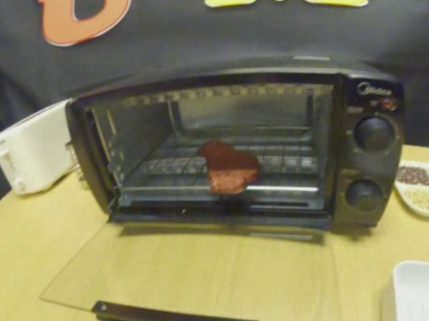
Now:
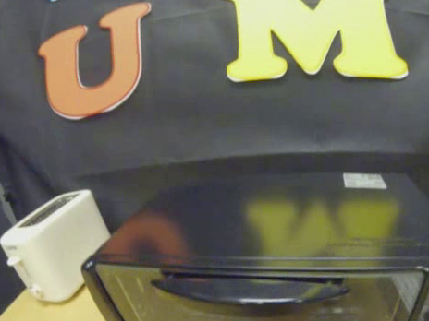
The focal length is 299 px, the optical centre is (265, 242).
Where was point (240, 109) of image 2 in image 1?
[215, 27]
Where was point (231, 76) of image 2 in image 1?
[208, 2]
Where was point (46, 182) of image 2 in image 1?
[35, 101]
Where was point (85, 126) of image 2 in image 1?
[75, 50]
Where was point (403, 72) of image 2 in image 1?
[364, 1]
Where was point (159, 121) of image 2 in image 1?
[142, 40]
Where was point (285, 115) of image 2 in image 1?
[254, 31]
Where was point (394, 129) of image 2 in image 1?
[354, 44]
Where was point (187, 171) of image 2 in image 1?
hidden
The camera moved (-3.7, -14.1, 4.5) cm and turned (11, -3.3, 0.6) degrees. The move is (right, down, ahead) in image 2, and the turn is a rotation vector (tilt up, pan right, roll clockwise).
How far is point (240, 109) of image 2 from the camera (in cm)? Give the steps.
Match in image 1: (215, 27)
Lens distortion: too large to triangulate
Depth by eye: about 53.9 cm
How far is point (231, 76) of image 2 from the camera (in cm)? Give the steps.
Match in image 1: (208, 2)
Lens distortion: too large to triangulate
Depth by eye: about 50.3 cm
